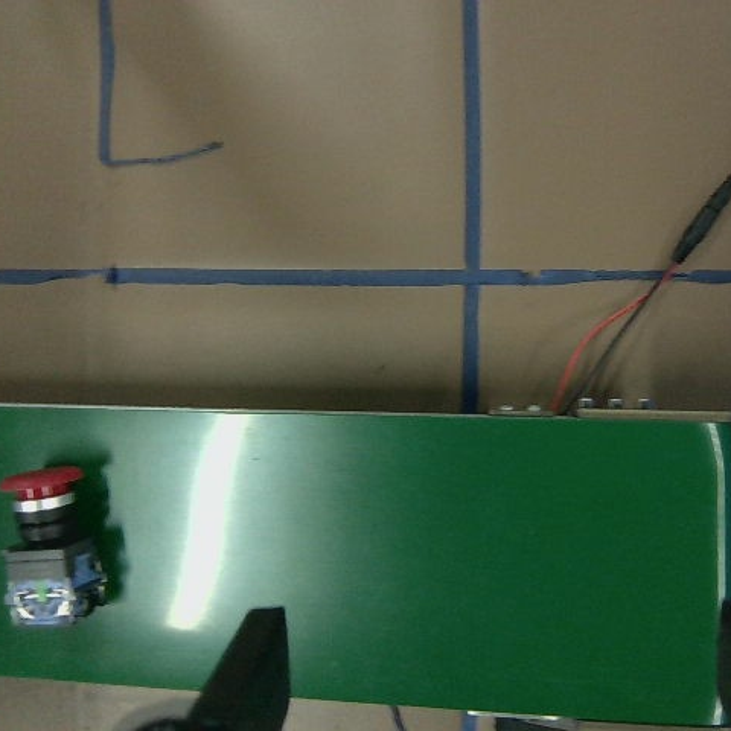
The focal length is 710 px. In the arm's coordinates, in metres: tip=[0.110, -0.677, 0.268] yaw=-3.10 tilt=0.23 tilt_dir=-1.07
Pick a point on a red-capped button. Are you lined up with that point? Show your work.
Red-capped button: at (41, 483)
Going straight down, the gripper lands at: (512, 514)
Offset right in the picture ≈ -0.243 m
Offset up in the picture ≈ 0.019 m
Picture right, in the arm's axes = (cos(yaw), sin(yaw)) = (cos(-3.10), sin(-3.10)) = (-0.999, -0.042)
Picture up, in the arm's axes = (-sin(yaw), cos(yaw)) = (0.042, -0.999)
Move = offset right * picture right + offset up * picture up = -0.243 * (-0.999, -0.042) + 0.019 * (0.042, -0.999) = (0.244, -0.009) m
New position = tip + move = (0.110, -0.677) + (0.244, -0.009) = (0.354, -0.686) m
Distance to move = sqrt(0.244^2 + (-0.009)^2) = 0.244 m
Lined up (within 0.02 m)? 0.244 >= 0.02, so no
